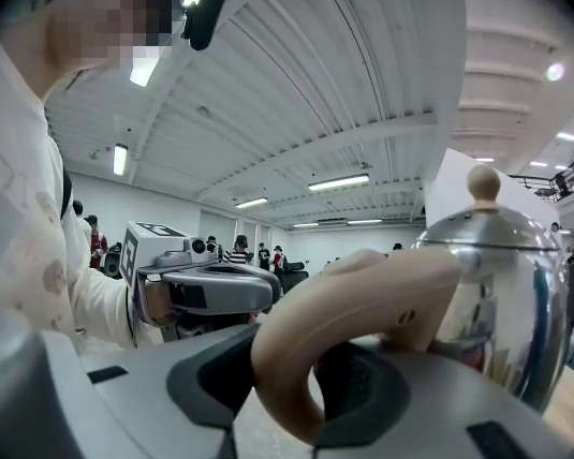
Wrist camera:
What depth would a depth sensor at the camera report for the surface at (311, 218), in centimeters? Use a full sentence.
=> Measured from the camera, the surface at (311, 218) is 502 centimetres away.
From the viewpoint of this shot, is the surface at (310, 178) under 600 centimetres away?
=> yes
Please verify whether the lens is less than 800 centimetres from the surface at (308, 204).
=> yes
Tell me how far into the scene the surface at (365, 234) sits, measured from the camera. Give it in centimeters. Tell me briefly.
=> The depth of the surface at (365, 234) is 496 centimetres.
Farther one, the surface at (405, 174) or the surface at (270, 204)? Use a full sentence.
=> From the camera's viewpoint, the farther of the surface at (405, 174) and the surface at (270, 204) is the surface at (270, 204).
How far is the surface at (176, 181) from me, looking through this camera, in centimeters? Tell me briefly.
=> The scene depth at the surface at (176, 181) is 366 centimetres.
